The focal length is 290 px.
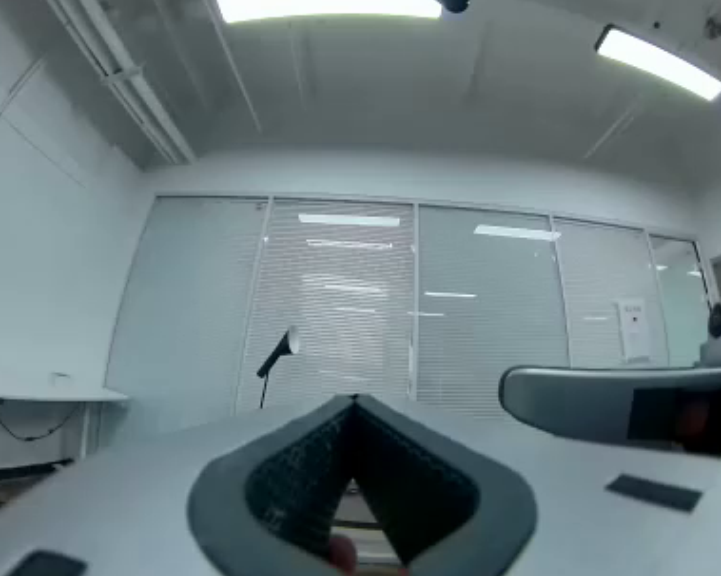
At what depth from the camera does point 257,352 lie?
1743mm

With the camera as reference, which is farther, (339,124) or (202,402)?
(339,124)

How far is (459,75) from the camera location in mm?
2073

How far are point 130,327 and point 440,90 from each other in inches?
128.27

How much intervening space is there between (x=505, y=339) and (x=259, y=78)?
9.606ft

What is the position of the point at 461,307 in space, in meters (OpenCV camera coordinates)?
(0.650, 0.129, 1.812)

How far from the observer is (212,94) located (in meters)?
2.087

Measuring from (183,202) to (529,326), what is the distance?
2.720 meters

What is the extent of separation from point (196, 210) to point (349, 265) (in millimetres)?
1279

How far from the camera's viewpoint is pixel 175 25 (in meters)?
1.398

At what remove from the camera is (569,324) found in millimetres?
1775

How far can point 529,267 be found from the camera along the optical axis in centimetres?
188.2

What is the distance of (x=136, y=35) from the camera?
4.436 ft

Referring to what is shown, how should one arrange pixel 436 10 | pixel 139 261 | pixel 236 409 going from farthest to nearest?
pixel 139 261
pixel 236 409
pixel 436 10

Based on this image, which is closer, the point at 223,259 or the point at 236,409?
the point at 236,409

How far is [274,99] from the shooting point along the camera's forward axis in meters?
2.273

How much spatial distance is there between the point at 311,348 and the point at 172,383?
0.979 m

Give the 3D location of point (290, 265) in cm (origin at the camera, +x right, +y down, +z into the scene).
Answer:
(-47.3, -15.1, 189.0)

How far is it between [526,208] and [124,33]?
336.3 cm

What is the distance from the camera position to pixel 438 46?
1.843 meters

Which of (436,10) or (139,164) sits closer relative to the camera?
(436,10)

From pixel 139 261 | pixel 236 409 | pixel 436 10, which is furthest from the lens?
pixel 139 261

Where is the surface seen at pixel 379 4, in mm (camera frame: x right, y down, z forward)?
(107, -1387, 1029)
